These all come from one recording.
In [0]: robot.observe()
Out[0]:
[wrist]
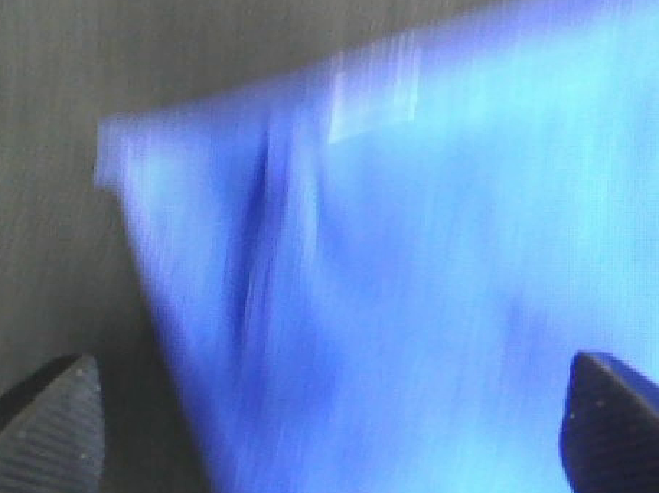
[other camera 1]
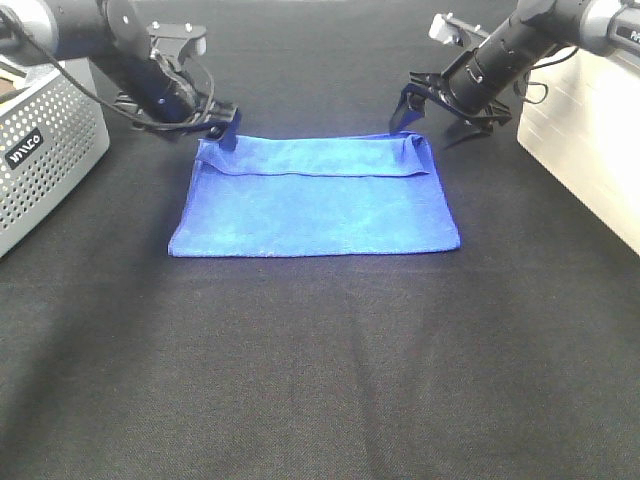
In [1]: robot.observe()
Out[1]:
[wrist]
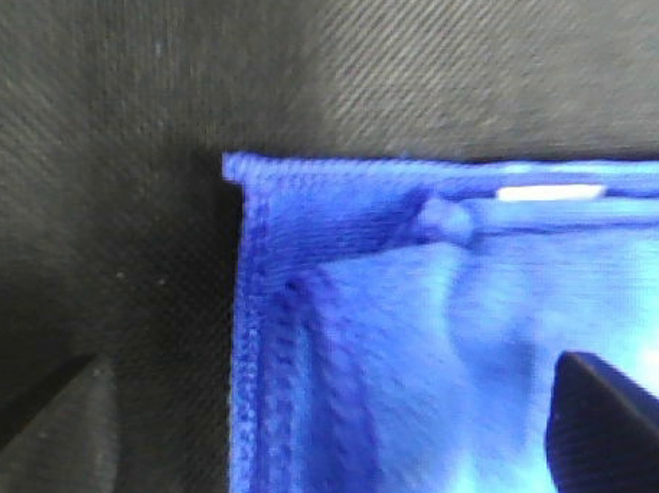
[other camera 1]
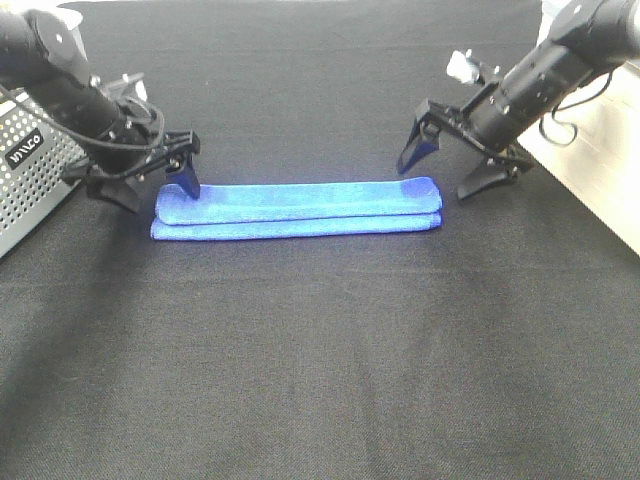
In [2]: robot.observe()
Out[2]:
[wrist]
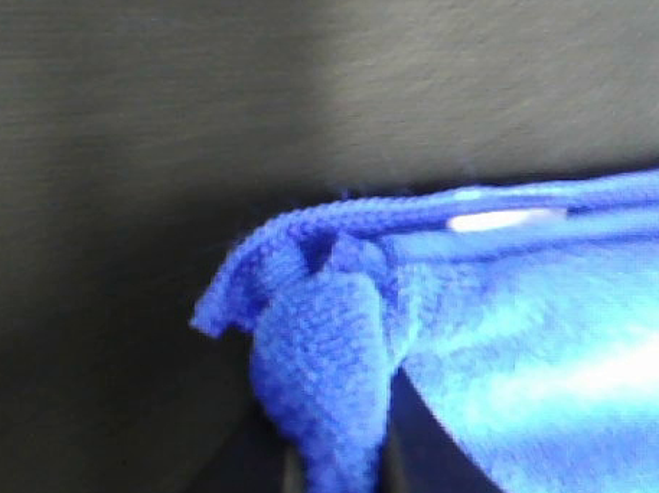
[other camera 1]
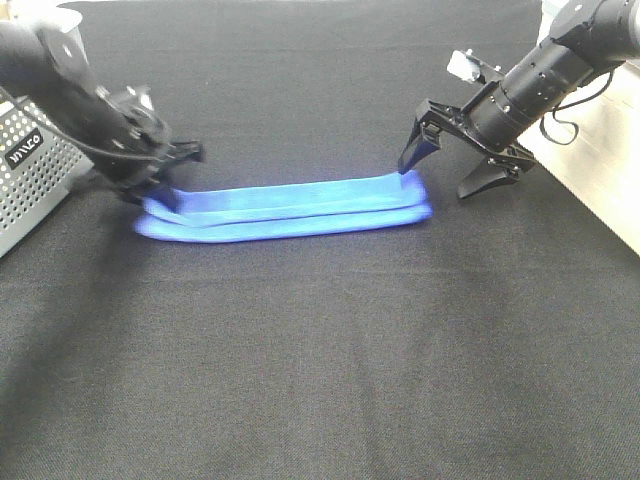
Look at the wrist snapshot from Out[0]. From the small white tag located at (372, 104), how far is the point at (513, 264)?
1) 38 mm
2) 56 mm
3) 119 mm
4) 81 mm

2) 56 mm

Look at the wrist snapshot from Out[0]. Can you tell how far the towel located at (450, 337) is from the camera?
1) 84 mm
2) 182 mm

2) 182 mm

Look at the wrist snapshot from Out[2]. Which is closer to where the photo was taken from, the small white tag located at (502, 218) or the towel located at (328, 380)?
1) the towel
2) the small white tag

1) the towel

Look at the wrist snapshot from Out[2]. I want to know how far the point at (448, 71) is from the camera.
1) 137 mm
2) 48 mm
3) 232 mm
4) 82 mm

1) 137 mm

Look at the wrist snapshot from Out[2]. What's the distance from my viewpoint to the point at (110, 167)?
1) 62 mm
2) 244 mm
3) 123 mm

3) 123 mm

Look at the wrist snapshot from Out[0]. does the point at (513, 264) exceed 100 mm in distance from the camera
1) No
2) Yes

2) Yes

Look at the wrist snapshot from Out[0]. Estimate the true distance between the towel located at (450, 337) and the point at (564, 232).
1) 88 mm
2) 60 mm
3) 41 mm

3) 41 mm

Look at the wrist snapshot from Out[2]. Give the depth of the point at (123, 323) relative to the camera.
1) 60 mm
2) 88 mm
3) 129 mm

3) 129 mm

